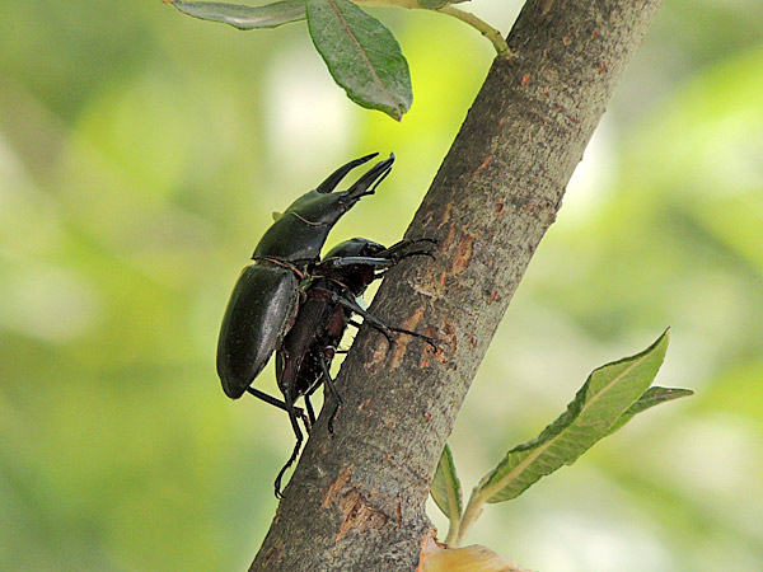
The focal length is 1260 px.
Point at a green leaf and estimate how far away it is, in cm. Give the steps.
Position in the image: (576, 425)
Edge pixels: (485, 501), (668, 331)
Size in pixels = sqrt((668 - 485)**2 + (501 - 331)**2) = 250 px
Actual size ~ 4.6 cm
Distance from the camera = focal length * actual size / size in pixels = 1260 * 4.6 / 250 = 23.2 cm
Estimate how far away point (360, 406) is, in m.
0.211
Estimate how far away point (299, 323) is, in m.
0.284
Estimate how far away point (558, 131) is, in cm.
21.8
